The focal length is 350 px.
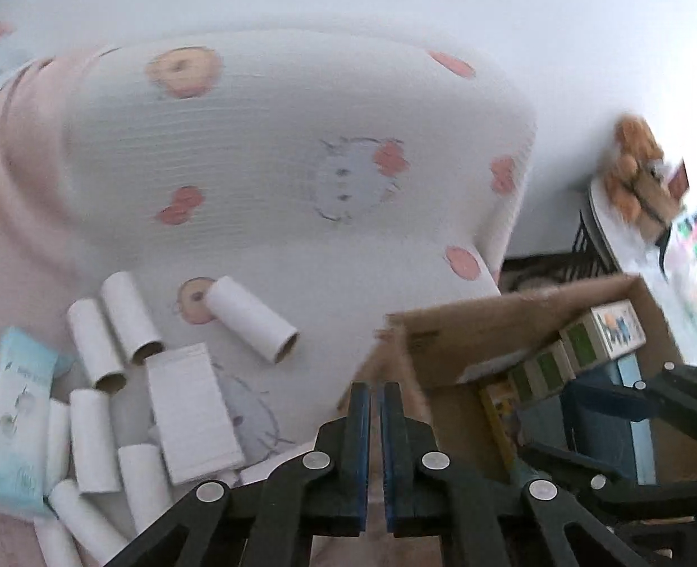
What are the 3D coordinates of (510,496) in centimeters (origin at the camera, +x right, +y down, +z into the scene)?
(3.6, 4.8, 6.1)

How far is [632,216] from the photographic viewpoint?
0.589 metres

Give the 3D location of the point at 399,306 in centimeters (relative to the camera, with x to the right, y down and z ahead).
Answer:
(6.5, 2.9, 43.9)

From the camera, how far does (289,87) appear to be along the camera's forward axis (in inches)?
11.23

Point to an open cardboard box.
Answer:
(499, 313)

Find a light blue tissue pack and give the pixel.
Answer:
[16,425]

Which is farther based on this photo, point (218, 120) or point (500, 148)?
point (500, 148)

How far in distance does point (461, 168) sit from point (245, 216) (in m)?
0.277

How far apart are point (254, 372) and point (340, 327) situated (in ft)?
0.377

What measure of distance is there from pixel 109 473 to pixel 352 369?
29.3 centimetres

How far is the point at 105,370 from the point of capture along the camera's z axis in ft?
0.932

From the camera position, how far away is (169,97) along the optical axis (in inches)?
9.81

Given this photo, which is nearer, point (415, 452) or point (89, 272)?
point (415, 452)

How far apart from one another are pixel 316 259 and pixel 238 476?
0.282 meters

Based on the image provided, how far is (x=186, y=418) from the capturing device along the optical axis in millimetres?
296

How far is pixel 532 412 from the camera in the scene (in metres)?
0.322

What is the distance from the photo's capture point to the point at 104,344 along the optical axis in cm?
30.0

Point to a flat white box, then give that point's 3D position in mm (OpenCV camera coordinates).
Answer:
(196, 420), at (-154, 131, 298)

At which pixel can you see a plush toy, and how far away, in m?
[633, 167], 0.568 m

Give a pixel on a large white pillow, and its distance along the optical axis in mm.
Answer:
(285, 145), 333 mm

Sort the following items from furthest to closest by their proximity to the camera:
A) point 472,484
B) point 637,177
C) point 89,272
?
point 637,177 → point 89,272 → point 472,484

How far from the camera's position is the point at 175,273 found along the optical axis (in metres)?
0.397
